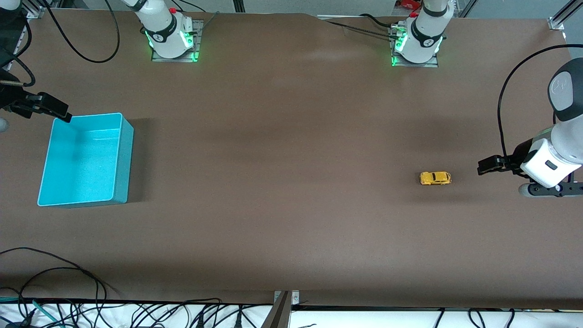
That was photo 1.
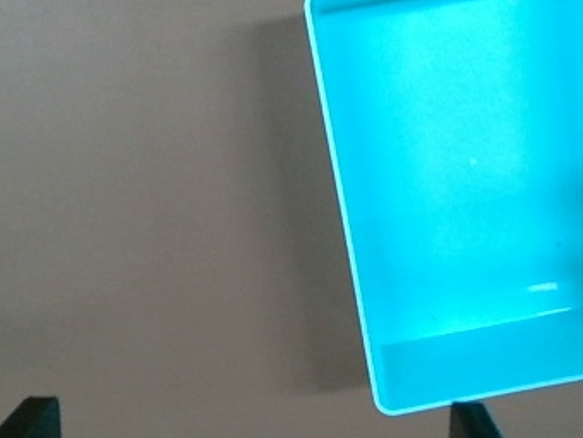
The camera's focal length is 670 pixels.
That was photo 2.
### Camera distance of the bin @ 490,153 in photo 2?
I'd say 56.6 centimeters.

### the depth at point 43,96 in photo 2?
Approximately 55.8 centimeters.

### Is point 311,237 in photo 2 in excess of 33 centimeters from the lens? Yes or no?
Yes

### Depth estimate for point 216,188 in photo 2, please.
About 57.5 centimeters.

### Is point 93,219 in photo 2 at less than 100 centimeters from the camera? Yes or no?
Yes

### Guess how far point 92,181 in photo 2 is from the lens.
57.4 centimeters from the camera.

